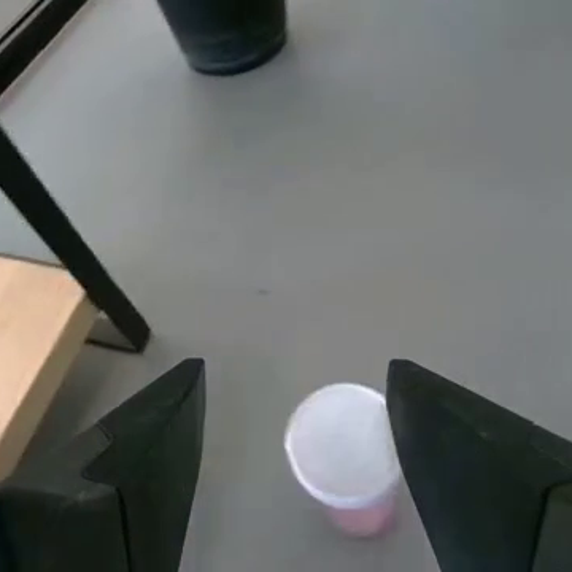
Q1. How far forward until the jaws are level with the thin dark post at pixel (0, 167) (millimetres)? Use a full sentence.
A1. The approach depth from the fingertips to the thin dark post at pixel (0, 167) is about 36 mm.

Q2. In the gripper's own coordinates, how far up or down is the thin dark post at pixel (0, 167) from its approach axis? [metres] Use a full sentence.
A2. The up/down offset of the thin dark post at pixel (0, 167) from the tool axis, in the gripper frame, is 0.041 m up.

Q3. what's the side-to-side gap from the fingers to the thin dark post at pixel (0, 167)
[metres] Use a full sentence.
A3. Laterally, the thin dark post at pixel (0, 167) lies away from the gripper tips by 0.073 m to the left.

